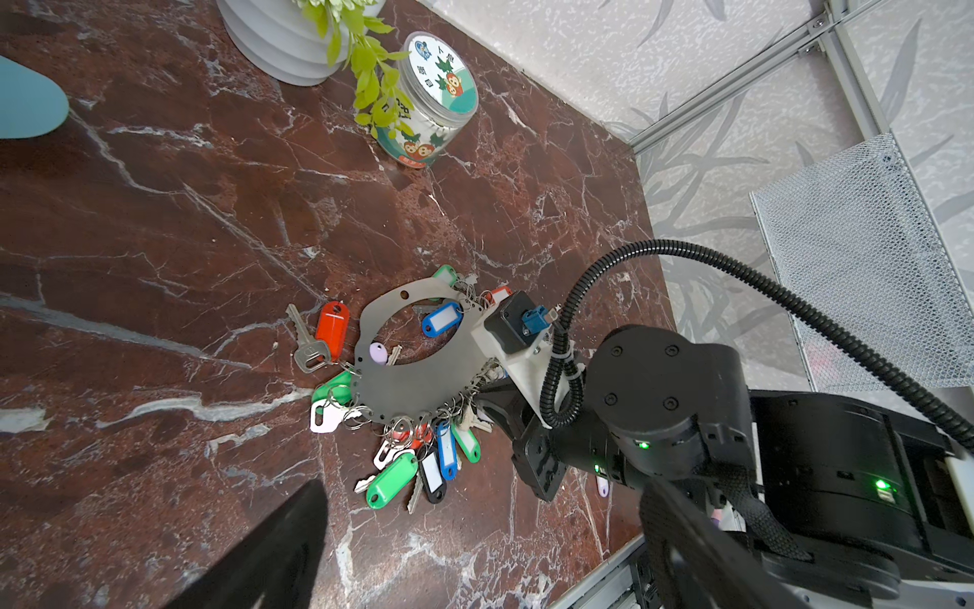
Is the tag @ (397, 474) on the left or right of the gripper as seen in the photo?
left

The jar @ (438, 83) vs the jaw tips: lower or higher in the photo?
higher

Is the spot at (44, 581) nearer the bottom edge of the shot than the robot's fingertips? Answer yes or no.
yes

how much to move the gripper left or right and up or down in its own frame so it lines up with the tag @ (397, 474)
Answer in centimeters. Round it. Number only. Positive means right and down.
-7, 16

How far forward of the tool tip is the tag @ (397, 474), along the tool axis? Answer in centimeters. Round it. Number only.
14

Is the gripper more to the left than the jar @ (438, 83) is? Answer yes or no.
no

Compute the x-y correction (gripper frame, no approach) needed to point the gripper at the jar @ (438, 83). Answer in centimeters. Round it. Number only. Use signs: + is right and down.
-4, -12

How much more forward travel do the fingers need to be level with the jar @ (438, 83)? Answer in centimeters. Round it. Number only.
31

